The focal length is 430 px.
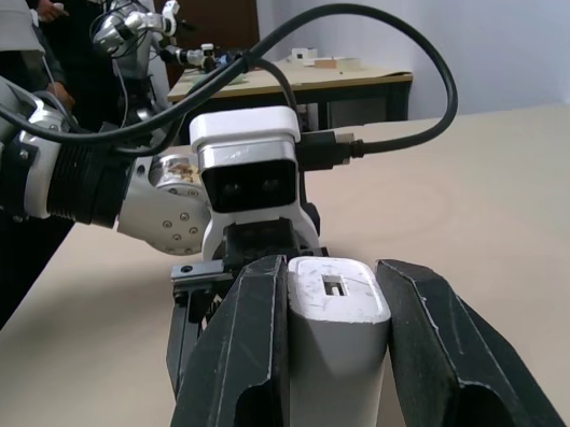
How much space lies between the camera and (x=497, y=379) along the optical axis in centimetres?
5.9

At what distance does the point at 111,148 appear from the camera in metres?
0.254

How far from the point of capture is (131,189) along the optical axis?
0.852 ft

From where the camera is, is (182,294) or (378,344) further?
(182,294)

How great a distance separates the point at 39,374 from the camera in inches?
9.03

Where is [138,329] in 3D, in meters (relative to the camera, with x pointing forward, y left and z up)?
(0.259, 0.089, -0.071)

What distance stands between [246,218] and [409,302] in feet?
0.468

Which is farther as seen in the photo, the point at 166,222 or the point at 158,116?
the point at 166,222

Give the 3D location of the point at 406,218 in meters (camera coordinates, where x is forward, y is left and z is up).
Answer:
(0.378, -0.109, -0.005)

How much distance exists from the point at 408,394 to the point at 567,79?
89.4 centimetres

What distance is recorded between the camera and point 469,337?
65mm

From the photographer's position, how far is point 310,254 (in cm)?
21.0

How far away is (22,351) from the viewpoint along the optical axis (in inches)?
9.84

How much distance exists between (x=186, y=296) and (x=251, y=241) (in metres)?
0.040

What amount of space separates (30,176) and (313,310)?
0.713ft

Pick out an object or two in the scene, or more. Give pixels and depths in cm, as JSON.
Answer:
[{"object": "charger", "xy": [334, 329], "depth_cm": 8.1}]

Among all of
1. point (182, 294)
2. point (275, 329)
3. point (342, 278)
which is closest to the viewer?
point (275, 329)

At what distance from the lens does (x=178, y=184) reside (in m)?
0.266
